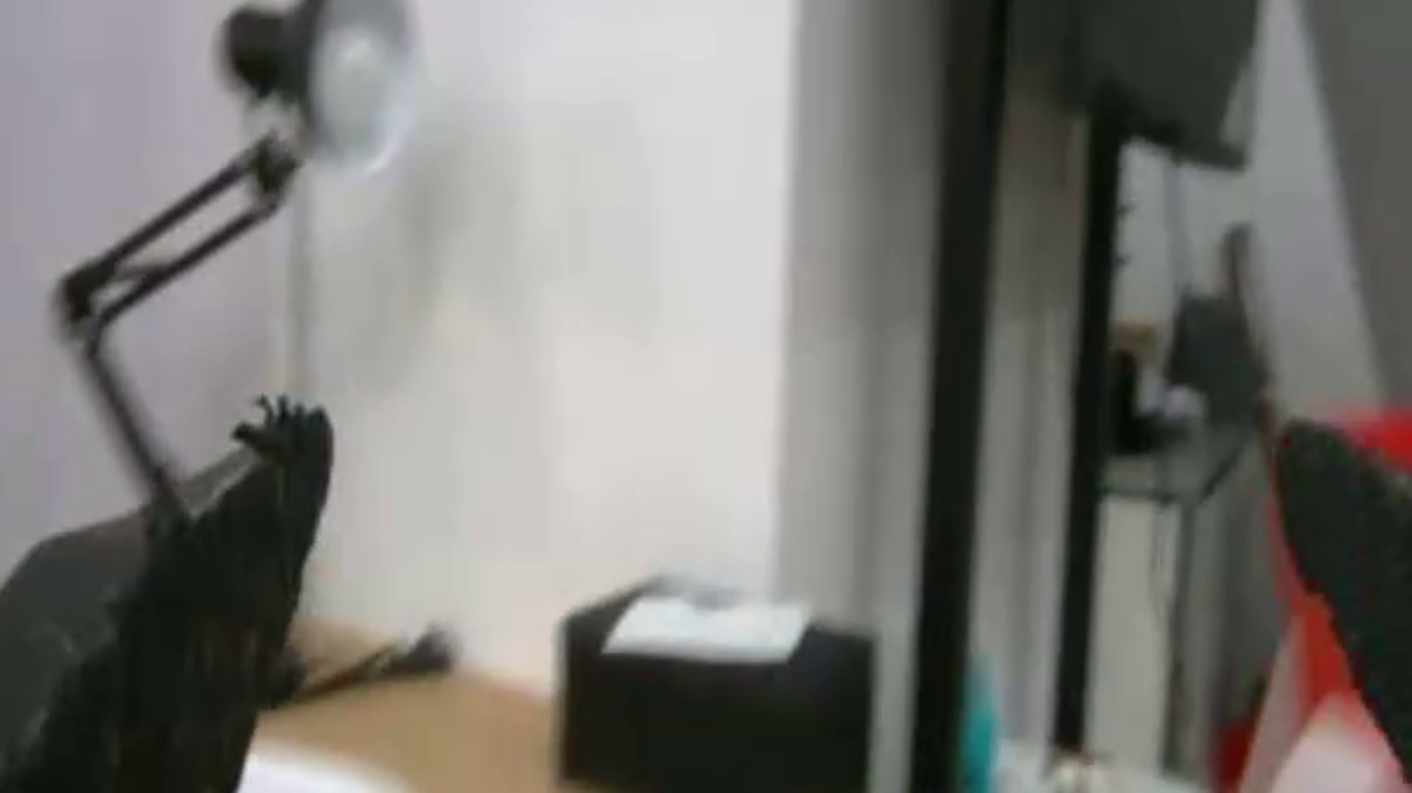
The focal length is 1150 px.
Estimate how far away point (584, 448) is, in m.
0.96
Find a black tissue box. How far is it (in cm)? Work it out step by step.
Position in the image: (724, 742)
Edges: (561, 672), (867, 757)
Span in pixels = sqrt((867 - 561)^2 + (757 - 672)^2) = 318 px
Physical span: about 21.9 cm
Distance = focal length * physical span / span in pixels = 1150 * 21.9 / 318 = 79.2 cm
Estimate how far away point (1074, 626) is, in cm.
142.8
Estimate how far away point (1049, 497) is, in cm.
138.8
